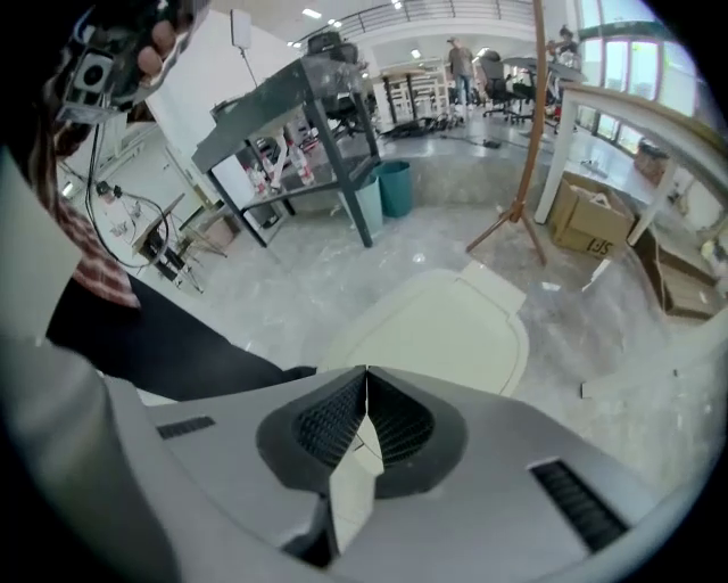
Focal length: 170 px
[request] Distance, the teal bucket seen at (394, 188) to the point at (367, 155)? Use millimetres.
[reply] Roughly 299 mm
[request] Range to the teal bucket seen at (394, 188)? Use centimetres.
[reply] Roughly 86.5 cm
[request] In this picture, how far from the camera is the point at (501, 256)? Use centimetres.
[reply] Roughly 70.1 cm
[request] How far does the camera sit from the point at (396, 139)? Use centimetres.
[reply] Roughly 125.6 cm
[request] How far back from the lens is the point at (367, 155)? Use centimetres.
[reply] Roughly 90.3 cm
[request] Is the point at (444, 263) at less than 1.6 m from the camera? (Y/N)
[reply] Y
